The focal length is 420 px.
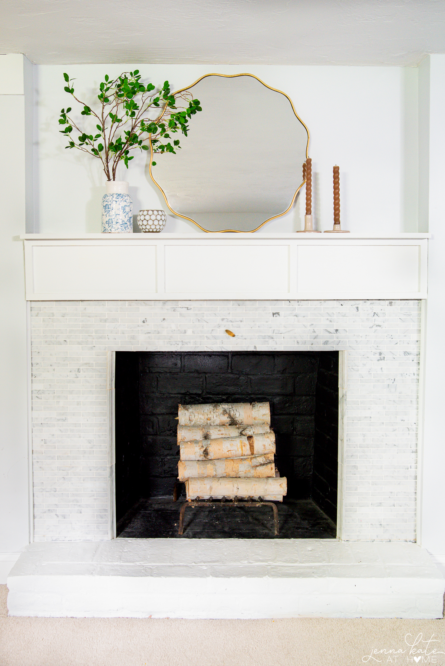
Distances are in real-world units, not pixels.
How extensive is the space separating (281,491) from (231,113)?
6.08 ft

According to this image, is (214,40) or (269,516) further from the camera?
(269,516)

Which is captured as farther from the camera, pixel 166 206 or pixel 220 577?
pixel 166 206

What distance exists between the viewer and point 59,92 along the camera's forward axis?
2.06 m

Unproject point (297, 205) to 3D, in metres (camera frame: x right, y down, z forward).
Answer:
(0.37, -0.64, 2.12)

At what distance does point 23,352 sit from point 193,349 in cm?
80

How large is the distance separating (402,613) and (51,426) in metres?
1.75

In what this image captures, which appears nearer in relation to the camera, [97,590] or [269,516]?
[97,590]

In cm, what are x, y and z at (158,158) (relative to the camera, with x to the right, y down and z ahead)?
(-31, -85, 206)

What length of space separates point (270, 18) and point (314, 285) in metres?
1.10

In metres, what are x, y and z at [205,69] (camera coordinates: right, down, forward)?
(-0.08, -1.27, 2.05)

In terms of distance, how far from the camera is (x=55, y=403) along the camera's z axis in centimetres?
201

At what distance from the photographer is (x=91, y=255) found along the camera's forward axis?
76.0 inches

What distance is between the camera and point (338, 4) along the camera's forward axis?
5.30 feet

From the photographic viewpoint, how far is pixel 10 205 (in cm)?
197

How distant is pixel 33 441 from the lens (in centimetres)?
201

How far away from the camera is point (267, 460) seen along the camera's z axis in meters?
2.14

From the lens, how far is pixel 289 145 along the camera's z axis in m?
2.06

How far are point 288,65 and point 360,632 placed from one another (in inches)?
100.0

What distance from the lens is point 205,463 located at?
6.93ft

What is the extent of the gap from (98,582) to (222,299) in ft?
4.33
